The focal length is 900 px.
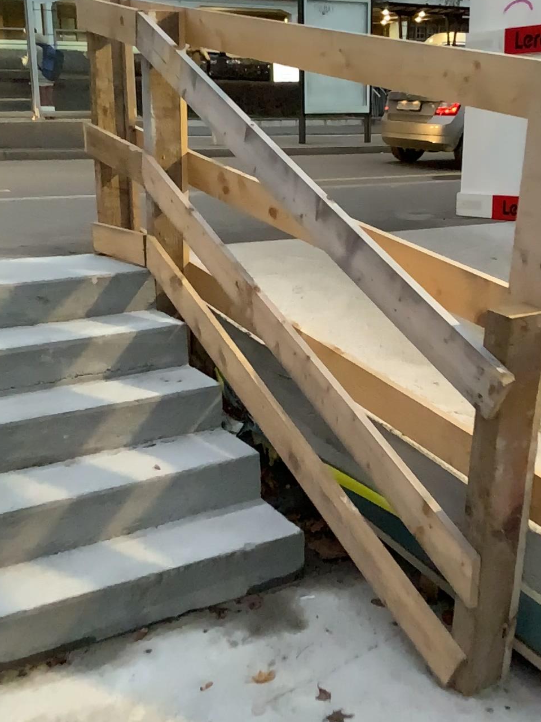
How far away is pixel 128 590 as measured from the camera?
2.59 metres

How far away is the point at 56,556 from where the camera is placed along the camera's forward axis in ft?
8.84

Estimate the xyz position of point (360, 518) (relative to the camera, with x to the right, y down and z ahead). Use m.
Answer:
(0.27, 0.46, 2.65)

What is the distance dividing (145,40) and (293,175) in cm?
102

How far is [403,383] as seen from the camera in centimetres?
280

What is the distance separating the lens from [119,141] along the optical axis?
3886 mm

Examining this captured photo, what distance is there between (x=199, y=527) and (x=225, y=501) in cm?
16

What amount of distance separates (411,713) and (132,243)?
2372mm

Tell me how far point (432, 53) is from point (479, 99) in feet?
0.74

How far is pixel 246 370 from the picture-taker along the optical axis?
3.10 meters

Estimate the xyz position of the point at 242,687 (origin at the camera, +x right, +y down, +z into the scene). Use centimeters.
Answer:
(-7, 84, 234)

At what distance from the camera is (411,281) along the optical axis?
2.29 m

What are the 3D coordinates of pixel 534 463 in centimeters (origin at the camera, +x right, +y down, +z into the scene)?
(72, 28, 244)

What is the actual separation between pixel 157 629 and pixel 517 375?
130 centimetres

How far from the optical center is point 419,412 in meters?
2.59

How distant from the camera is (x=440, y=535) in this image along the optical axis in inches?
86.3

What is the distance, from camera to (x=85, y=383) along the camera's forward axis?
315 centimetres

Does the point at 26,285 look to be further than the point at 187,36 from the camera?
Yes

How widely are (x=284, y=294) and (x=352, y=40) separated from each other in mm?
1312
